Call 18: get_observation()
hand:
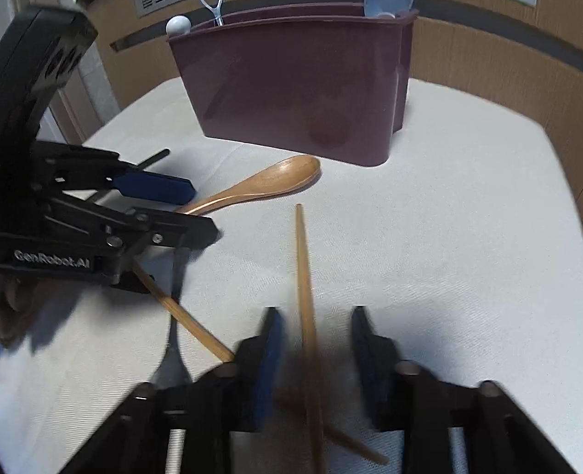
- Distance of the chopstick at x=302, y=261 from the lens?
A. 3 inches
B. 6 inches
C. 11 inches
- B
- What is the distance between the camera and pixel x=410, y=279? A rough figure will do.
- 5 inches
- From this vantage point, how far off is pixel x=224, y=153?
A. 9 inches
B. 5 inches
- A
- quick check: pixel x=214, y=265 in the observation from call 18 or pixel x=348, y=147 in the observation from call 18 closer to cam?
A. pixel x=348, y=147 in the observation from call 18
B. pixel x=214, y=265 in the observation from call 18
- B
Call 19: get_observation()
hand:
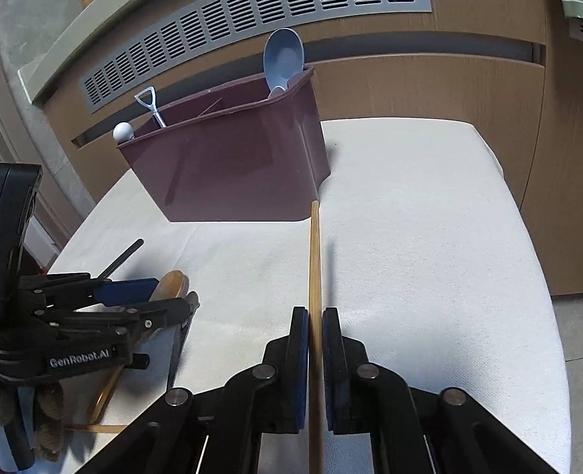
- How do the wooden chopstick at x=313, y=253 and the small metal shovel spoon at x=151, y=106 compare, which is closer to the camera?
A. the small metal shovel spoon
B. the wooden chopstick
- B
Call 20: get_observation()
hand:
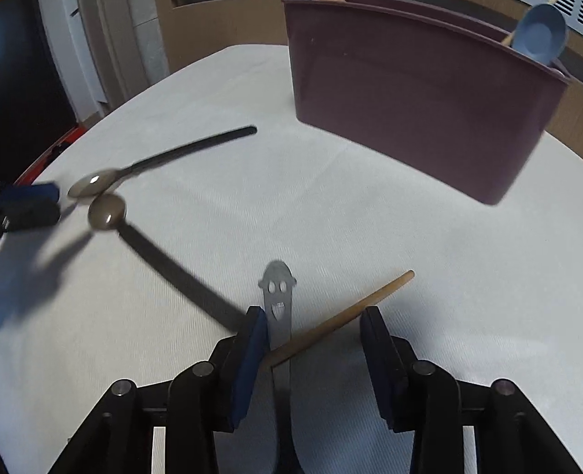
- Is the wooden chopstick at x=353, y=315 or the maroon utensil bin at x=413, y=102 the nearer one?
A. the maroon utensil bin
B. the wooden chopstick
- B
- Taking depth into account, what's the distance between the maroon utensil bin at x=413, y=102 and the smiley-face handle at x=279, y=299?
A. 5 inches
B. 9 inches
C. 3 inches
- A
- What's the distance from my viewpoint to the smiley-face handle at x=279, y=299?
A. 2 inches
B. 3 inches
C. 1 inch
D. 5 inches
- D
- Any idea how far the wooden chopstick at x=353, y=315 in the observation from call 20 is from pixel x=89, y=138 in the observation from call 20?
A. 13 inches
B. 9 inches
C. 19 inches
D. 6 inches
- A
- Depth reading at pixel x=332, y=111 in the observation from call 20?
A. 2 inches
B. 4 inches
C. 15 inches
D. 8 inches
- D
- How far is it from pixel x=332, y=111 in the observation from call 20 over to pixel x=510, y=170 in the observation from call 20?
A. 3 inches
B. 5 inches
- B
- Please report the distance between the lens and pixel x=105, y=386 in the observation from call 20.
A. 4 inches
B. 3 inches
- A
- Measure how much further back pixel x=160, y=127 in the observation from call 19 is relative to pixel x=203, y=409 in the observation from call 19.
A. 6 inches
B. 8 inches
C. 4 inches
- B
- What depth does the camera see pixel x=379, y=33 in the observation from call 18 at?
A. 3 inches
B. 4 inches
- B
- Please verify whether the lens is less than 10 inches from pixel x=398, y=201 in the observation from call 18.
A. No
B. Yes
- B
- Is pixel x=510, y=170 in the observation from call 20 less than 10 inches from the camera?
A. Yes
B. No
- A
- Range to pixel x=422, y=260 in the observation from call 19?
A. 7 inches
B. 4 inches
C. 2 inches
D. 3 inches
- A
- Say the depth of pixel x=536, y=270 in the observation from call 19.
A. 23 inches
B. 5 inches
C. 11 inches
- B
